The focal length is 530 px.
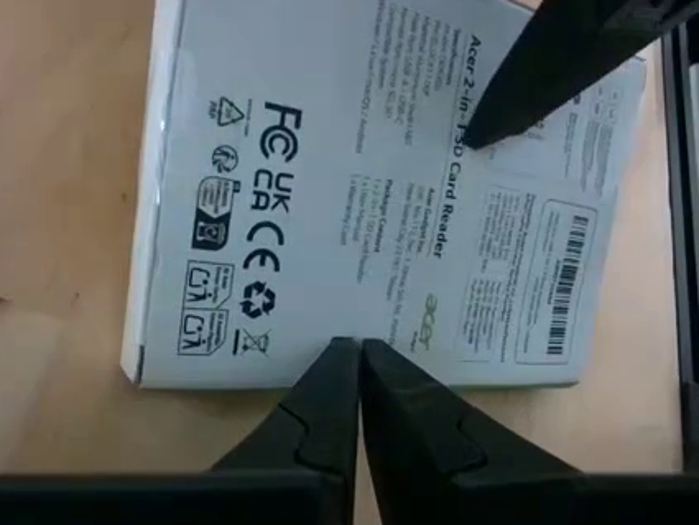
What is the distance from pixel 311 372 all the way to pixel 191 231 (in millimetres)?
30

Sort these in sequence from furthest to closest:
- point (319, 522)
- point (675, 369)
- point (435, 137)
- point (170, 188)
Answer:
point (675, 369), point (435, 137), point (170, 188), point (319, 522)

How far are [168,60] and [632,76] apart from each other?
0.359 ft

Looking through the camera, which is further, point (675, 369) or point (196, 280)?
point (675, 369)

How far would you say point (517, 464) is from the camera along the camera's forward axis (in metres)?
0.060

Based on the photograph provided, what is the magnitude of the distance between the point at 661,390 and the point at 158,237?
156 millimetres

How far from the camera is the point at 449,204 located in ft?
0.358

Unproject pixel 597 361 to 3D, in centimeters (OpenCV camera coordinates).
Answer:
(7.0, 2.8, 15.6)

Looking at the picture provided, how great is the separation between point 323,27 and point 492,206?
50 millimetres

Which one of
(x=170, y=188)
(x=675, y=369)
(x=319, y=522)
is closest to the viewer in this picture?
(x=319, y=522)

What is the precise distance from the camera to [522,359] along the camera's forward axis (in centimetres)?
12.2

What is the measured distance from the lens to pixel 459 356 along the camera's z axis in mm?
114

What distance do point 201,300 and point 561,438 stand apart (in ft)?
0.341

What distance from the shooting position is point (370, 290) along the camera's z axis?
0.336 feet

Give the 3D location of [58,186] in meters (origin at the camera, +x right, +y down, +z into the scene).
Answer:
(-0.053, -0.014, 0.093)

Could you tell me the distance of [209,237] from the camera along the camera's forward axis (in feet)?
0.287

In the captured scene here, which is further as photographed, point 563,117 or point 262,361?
point 563,117

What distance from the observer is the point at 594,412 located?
150mm

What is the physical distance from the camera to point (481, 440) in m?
0.066

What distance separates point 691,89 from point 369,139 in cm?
18.8

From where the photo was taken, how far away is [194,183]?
0.086 meters

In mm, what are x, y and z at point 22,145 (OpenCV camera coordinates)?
(-59, -21, 91)
